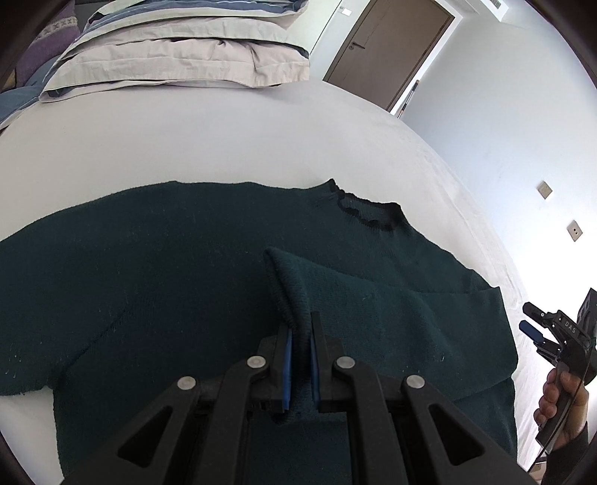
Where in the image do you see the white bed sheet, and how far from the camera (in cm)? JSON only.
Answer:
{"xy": [186, 130], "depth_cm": 23.5}

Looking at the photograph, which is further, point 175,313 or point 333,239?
point 333,239

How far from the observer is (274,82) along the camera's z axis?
387mm

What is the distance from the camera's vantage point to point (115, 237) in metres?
0.121

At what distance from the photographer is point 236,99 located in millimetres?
345

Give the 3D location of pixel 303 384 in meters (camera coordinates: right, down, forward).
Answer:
(0.003, 0.063, 0.101)

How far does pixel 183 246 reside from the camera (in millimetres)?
141

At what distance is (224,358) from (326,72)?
255.2 cm

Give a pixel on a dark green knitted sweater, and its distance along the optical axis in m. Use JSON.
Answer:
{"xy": [149, 261], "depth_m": 0.124}

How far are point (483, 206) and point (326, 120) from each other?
4.418 ft

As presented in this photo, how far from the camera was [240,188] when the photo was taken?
7.60 inches

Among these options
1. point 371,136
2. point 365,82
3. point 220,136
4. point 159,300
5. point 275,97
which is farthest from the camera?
point 365,82

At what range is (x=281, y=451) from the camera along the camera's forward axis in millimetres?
91

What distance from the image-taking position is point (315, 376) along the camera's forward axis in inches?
2.96

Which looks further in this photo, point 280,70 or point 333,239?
point 280,70

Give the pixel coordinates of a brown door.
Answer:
(388, 49)

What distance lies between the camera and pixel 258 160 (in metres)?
0.244

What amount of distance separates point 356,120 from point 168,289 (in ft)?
2.109

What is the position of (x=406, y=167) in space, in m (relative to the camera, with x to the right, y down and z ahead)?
(0.252, -0.211, 0.464)

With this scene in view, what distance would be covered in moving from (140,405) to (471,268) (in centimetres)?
45.9

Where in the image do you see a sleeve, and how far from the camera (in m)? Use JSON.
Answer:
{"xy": [287, 283], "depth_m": 0.120}
